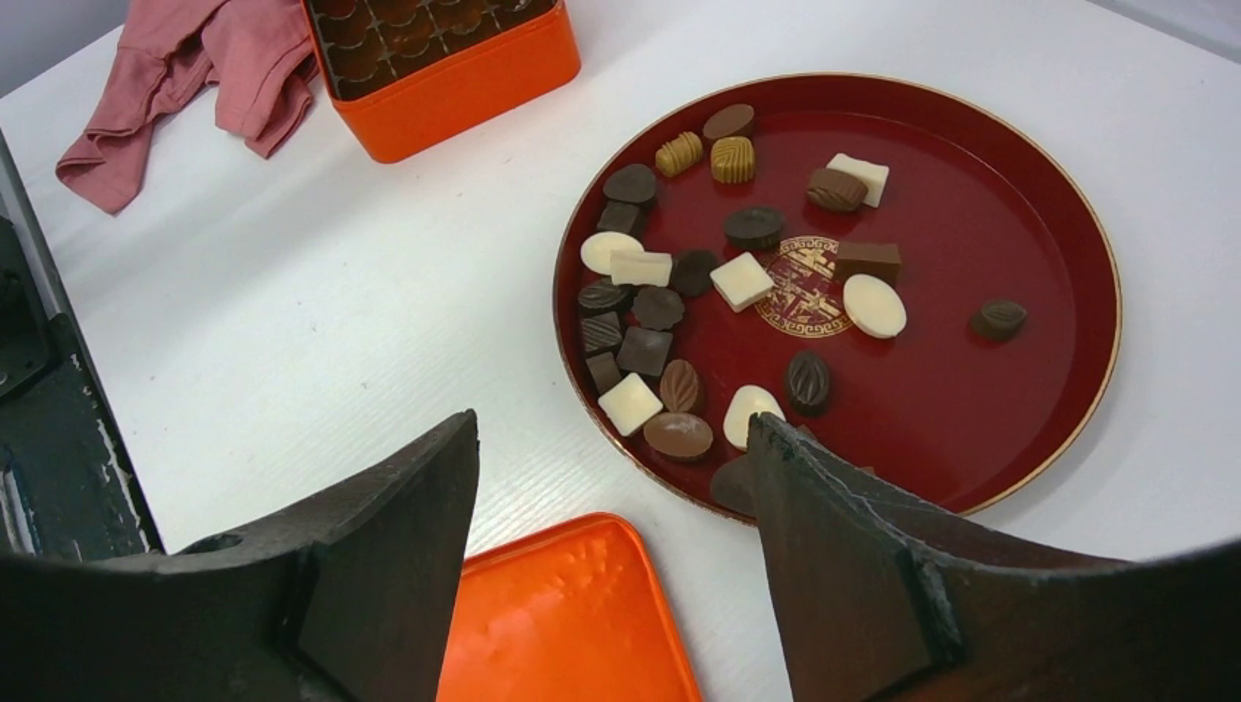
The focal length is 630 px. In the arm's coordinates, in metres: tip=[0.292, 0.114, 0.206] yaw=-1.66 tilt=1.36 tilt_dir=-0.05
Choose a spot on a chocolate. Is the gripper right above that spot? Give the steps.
Chocolate: at (657, 303)
Where the gripper would land: (677, 558)
Offset right in the picture ≈ -0.004 m
Offset up in the picture ≈ 0.139 m
Picture right, in the arm's axes = (cos(yaw), sin(yaw)) = (cos(-1.66), sin(-1.66)) = (-0.089, -0.996)
Picture up, in the arm's axes = (-sin(yaw), cos(yaw)) = (0.996, -0.089)
Move = offset right × picture right + offset up × picture up = -0.004 × (-0.089, -0.996) + 0.139 × (0.996, -0.089) = (0.139, -0.008) m
Target = tip + move = (0.292, 0.114) + (0.139, -0.008) = (0.431, 0.106) m
Length of the move = √(0.139² + (-0.008)²) = 0.139 m
Lined up (within 0.02 m)? 0.139 ≥ 0.02, so no
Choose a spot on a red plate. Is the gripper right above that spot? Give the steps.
Red plate: at (959, 410)
Where the gripper would land: (677, 558)
Offset right in the picture ≈ 0.149 m
Offset up in the picture ≈ 0.070 m
Picture right, in the arm's axes = (cos(yaw), sin(yaw)) = (cos(-1.66), sin(-1.66)) = (-0.089, -0.996)
Picture up, in the arm's axes = (-sin(yaw), cos(yaw)) = (0.996, -0.089)
Move = offset right × picture right + offset up × picture up = 0.149 × (-0.089, -0.996) + 0.070 × (0.996, -0.089) = (0.056, -0.155) m
Target = tip + move = (0.292, 0.114) + (0.056, -0.155) = (0.348, -0.041) m
Length of the move = √(0.056² + (-0.155)²) = 0.165 m
Lined up (within 0.02 m)? 0.165 ≥ 0.02, so no
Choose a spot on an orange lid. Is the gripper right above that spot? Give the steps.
Orange lid: at (562, 635)
Where the gripper would land: (677, 558)
Offset right in the picture ≈ -0.059 m
Offset up in the picture ≈ -0.036 m
Picture right, in the arm's axes = (cos(yaw), sin(yaw)) = (cos(-1.66), sin(-1.66)) = (-0.089, -0.996)
Picture up, in the arm's axes = (-sin(yaw), cos(yaw)) = (0.996, -0.089)
Move = offset right × picture right + offset up × picture up = -0.059 × (-0.089, -0.996) + (-0.036) × (0.996, -0.089) = (-0.031, 0.062) m
Target = tip + move = (0.292, 0.114) + (-0.031, 0.062) = (0.261, 0.176) m
Length of the move = √((-0.031)² + 0.062²) = 0.069 m
Lined up (within 0.02 m)? 0.069 ≥ 0.02, so no
